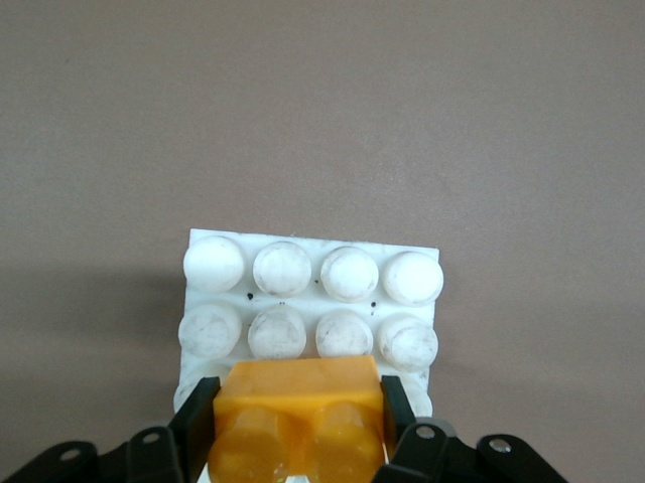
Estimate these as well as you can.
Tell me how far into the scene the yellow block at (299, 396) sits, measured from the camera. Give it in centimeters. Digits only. 14.0
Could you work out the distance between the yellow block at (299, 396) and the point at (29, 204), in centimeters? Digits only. 16.4
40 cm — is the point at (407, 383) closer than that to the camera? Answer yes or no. Yes
